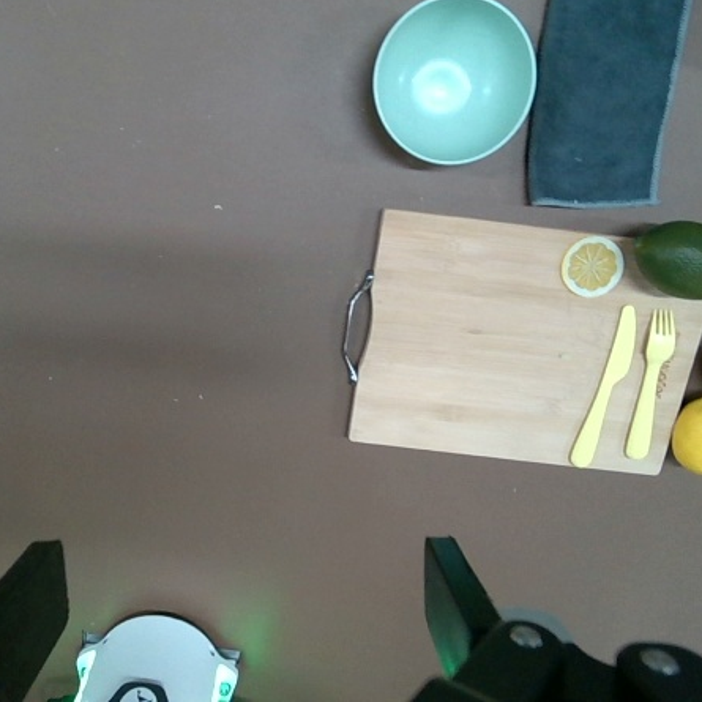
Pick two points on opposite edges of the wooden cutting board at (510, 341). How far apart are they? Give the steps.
True size ≈ 32.4 cm
Edges: (369, 325), (691, 363)
Apparent size = √((691 − 369)² + (363 − 325)²) = 324 px
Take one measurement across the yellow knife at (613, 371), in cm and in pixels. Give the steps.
True size ≈ 16.5 cm
Edges: (580, 465), (635, 312)
Apparent size = √((635 − 580)² + (465 − 312)²) = 163 px
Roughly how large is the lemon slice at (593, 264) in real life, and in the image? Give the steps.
True size ≈ 5.7 cm
Edges: (570, 289), (614, 244)
Apparent size = √((614 − 570)² + (289 − 244)²) = 63 px
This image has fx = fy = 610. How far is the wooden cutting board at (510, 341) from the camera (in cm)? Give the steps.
Depth = focal length × true size ÷ apparent size = 610 × 32.4 ÷ 324 = 61.0 cm
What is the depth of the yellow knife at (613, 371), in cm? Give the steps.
Depth = focal length × true size ÷ apparent size = 610 × 16.5 ÷ 163 = 61.7 cm
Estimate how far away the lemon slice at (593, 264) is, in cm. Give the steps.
Depth = focal length × true size ÷ apparent size = 610 × 5.7 ÷ 63 = 55.2 cm
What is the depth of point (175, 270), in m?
0.595
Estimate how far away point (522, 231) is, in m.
0.572
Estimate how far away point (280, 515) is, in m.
0.661
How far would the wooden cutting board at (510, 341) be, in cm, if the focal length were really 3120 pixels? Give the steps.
Depth = focal length × true size ÷ apparent size = 3120 × 32.4 ÷ 324 = 312.0 cm
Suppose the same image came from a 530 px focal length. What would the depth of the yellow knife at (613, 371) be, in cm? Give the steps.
Depth = focal length × true size ÷ apparent size = 530 × 16.5 ÷ 163 = 53.7 cm
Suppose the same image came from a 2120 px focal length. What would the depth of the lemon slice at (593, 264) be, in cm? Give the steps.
Depth = focal length × true size ÷ apparent size = 2120 × 5.7 ÷ 63 = 191.8 cm
